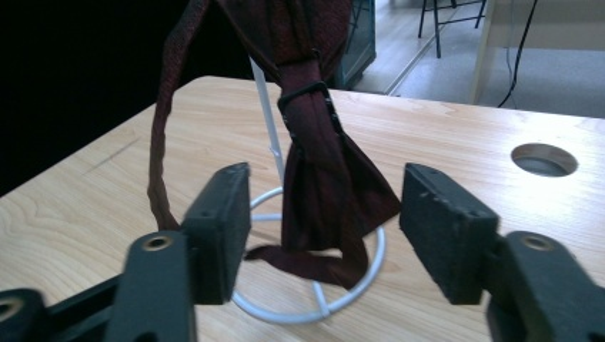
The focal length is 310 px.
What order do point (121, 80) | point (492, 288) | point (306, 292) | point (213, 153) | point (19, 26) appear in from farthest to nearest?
point (121, 80) > point (19, 26) > point (213, 153) > point (306, 292) > point (492, 288)

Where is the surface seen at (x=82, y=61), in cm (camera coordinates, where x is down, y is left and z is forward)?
(-24.6, 49.7, 69.6)

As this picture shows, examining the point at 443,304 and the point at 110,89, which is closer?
the point at 443,304

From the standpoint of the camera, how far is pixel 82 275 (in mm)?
270

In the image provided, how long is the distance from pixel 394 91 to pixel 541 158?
1.624 metres

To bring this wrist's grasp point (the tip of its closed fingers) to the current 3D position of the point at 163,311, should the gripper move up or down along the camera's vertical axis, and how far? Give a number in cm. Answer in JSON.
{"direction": "down", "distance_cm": 1.6}

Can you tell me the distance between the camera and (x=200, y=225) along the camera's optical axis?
69 mm

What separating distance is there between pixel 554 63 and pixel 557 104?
1.547 ft

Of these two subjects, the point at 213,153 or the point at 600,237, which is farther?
the point at 213,153

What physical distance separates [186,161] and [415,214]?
13.29 inches

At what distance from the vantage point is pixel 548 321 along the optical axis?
4.9 centimetres

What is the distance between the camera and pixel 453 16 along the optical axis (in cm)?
257.3

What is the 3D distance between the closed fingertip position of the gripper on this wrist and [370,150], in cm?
23.2

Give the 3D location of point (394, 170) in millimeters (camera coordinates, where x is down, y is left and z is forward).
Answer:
(0, -91, 304)

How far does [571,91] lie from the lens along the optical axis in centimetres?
151.2

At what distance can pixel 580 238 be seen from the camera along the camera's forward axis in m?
0.219

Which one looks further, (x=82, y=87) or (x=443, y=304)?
(x=82, y=87)

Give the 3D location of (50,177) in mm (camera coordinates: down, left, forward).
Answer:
(9, 333, 407)

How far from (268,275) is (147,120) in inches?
14.51

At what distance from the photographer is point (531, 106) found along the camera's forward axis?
1.483 m

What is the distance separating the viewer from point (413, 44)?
2301 millimetres

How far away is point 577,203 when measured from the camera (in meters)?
0.241

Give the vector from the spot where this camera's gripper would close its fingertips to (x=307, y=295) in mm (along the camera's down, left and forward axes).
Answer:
(83, 5, 108)

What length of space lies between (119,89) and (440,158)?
0.779 metres

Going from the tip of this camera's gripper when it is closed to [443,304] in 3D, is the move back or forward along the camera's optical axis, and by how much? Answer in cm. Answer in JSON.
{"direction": "forward", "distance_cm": 8.8}

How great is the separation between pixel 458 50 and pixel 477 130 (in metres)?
2.124

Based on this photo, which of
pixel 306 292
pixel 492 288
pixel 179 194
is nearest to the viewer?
pixel 492 288
